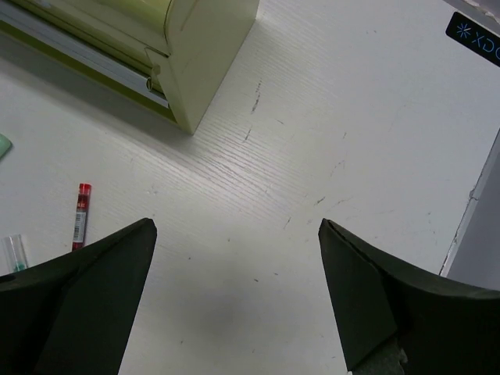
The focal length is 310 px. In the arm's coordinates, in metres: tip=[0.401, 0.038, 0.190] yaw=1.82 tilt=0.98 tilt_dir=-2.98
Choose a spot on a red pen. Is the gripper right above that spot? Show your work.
Red pen: at (80, 215)
Going straight down, the gripper lands at: (223, 221)
Offset right in the picture ≈ -0.142 m
Offset up in the picture ≈ 0.005 m
Picture right, in the arm's axes = (cos(yaw), sin(yaw)) = (cos(1.82), sin(1.82)) = (-0.247, 0.969)
Picture up, in the arm's axes = (-sin(yaw), cos(yaw)) = (-0.969, -0.247)
Move = offset right · picture right + offset up · picture up = -0.142 · (-0.247, 0.969) + 0.005 · (-0.969, -0.247) = (0.030, -0.139) m
New position = tip + move = (0.401, 0.038) + (0.030, -0.139) = (0.431, -0.101) m
Distance to move = √(0.030² + (-0.139)²) = 0.142 m
Lined up (within 0.02 m)? 0.142 ≥ 0.02, so no
